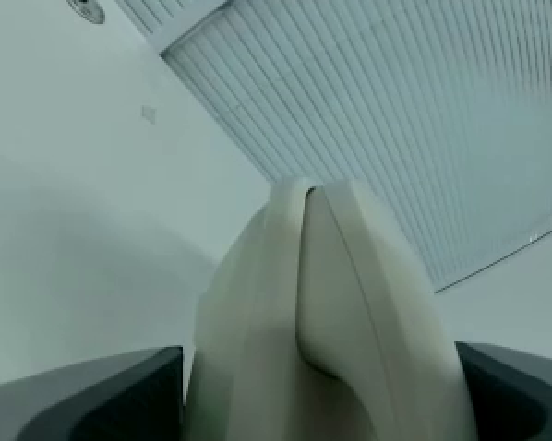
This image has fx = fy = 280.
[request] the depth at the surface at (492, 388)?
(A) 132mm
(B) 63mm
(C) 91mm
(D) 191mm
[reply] B
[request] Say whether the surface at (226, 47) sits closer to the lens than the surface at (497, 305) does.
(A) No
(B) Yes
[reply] B
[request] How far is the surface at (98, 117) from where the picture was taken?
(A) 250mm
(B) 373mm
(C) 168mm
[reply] A
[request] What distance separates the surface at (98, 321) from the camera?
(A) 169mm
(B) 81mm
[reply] A
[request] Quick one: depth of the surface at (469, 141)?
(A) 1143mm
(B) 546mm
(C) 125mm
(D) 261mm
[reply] B
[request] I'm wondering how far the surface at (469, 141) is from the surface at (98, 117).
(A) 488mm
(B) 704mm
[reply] B
